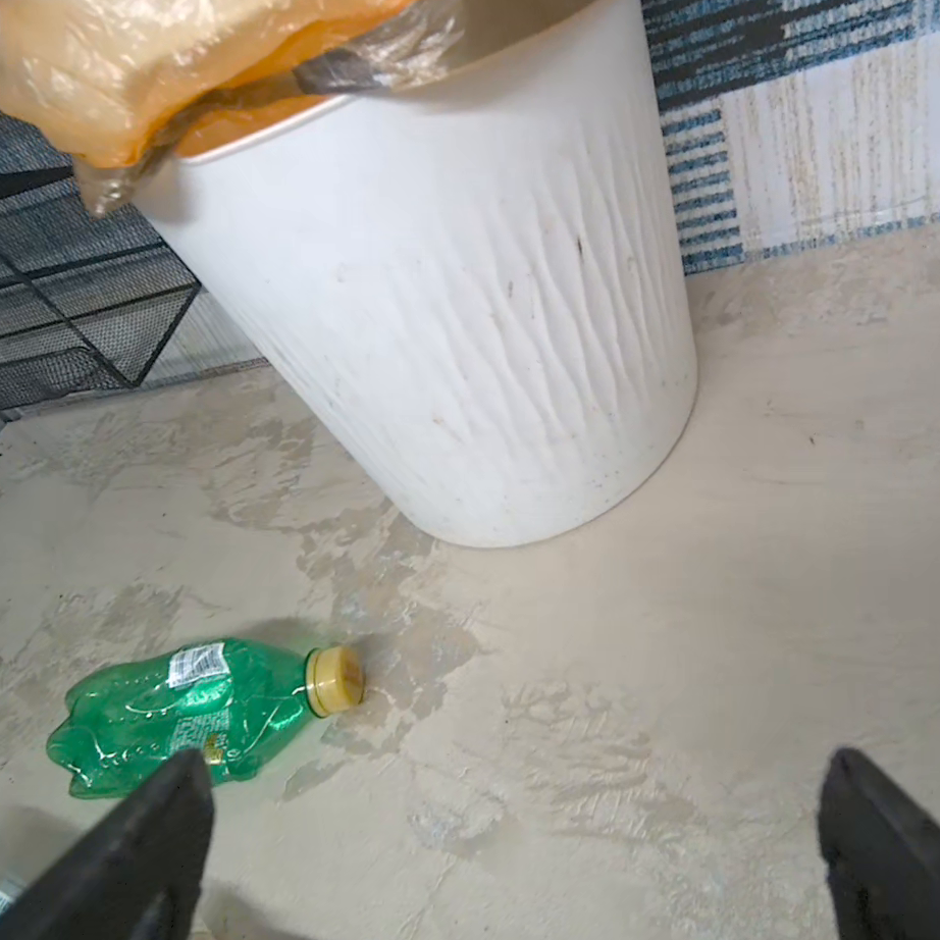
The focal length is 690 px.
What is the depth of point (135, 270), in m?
0.621
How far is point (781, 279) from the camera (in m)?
0.456
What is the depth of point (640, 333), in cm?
33.3
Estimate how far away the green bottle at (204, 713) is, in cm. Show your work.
Actual size ≈ 16.4 cm
Edge pixels: (51, 734), (362, 692)
Apparent size = √((362 - 51)² + (734 - 692)²) = 314 px
Depth = focal length × actual size / apparent size = 690 × 16.4 / 314 = 36.0 cm
